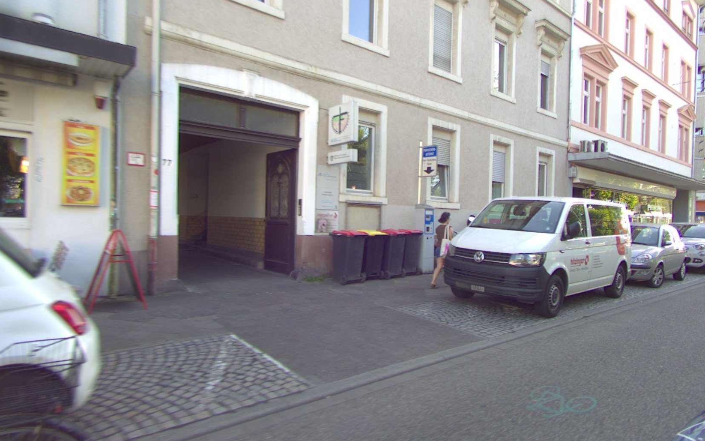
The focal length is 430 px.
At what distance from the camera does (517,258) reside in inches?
259

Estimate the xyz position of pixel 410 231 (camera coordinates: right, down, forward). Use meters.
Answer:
(1.35, 0.24, 9.86)

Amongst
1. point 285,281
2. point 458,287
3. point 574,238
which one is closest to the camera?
point 574,238

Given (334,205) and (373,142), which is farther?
(373,142)

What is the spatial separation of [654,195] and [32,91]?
3050 cm

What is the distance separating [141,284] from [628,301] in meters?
8.83

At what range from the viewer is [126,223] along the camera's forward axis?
682 cm

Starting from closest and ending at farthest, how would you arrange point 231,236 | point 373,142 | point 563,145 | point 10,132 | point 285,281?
point 10,132 → point 285,281 → point 373,142 → point 231,236 → point 563,145

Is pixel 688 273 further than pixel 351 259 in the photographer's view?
Yes

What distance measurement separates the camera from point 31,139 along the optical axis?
614cm

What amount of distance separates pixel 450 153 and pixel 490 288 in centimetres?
625

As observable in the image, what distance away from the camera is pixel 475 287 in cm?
701

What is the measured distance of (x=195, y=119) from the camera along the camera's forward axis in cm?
760

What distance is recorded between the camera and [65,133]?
622 centimetres

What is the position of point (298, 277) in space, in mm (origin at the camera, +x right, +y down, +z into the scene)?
(-1125, 1129, 8810)

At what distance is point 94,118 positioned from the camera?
6.52m

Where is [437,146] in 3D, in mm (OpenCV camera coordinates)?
(2053, -1711, 10306)

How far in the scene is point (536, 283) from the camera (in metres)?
6.48

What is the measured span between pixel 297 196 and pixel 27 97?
189 inches

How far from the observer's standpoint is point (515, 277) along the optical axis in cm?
651

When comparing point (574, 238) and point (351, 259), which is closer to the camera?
point (574, 238)

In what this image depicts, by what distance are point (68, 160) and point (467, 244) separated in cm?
635

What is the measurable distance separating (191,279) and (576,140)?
15338 millimetres
